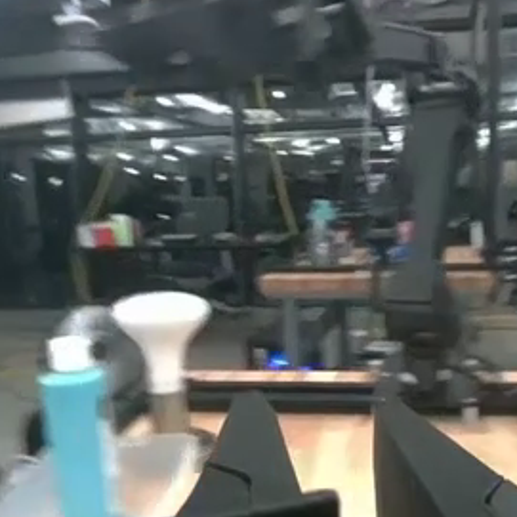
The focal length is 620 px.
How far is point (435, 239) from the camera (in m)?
0.743
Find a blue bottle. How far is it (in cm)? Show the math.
Location: (77, 430)
Edges: (46, 438), (108, 430)
Apparent size = √((108 - 46)² + (438 - 430)²) = 63 px
Actual size ≈ 4.6 cm
Depth = focal length × actual size / apparent size = 620 × 4.6 / 63 = 45.3 cm
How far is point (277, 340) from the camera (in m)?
2.666
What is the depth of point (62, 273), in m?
4.430
